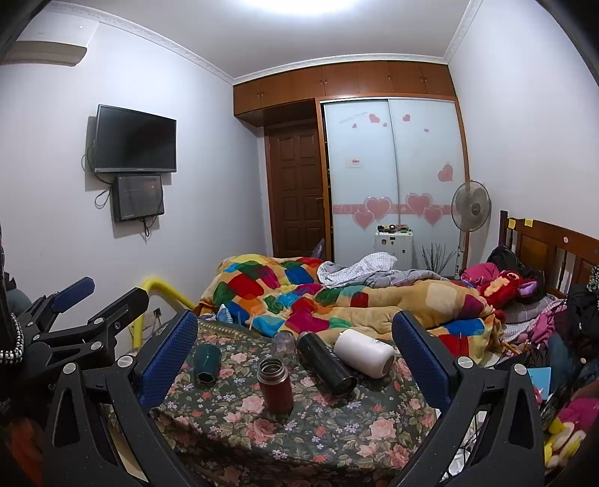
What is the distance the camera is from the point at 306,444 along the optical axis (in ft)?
1.014

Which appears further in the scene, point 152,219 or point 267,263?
point 152,219

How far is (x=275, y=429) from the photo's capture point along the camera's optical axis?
349 mm

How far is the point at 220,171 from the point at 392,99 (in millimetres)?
1992

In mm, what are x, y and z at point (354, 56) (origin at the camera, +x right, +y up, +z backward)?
(682, 2089, -1819)

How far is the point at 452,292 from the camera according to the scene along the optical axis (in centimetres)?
71.7

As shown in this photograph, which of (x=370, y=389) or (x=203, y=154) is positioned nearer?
(x=370, y=389)

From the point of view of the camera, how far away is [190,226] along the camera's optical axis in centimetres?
187.9

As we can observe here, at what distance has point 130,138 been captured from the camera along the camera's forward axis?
44.18 inches

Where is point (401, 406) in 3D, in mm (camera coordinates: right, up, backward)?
(226, -327, -356)

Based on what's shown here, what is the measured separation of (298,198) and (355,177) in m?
1.037

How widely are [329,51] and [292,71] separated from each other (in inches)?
20.41

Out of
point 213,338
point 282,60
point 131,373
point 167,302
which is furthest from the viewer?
point 282,60

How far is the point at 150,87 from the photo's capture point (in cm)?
123.0

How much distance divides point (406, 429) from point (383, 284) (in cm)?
72.5

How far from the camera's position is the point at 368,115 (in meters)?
2.023

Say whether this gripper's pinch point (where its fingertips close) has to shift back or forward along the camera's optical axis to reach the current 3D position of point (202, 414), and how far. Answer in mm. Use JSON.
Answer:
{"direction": "forward", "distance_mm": 251}

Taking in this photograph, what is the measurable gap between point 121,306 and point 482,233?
238.5 centimetres

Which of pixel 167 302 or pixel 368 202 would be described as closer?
pixel 167 302

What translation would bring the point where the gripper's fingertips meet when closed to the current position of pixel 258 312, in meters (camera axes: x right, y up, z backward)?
(-0.147, -0.239, -0.828)

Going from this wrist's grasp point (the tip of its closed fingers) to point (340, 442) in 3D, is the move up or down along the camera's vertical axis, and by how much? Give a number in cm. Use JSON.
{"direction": "down", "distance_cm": 31.7}

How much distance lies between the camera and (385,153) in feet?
6.774

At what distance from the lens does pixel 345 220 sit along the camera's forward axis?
2.362 metres

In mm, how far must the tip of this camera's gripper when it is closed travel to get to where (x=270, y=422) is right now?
397

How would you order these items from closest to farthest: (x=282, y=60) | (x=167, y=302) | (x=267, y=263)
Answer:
1. (x=267, y=263)
2. (x=167, y=302)
3. (x=282, y=60)

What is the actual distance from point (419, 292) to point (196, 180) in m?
1.948

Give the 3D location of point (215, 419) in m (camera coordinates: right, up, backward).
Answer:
(-0.162, -0.363, -0.371)
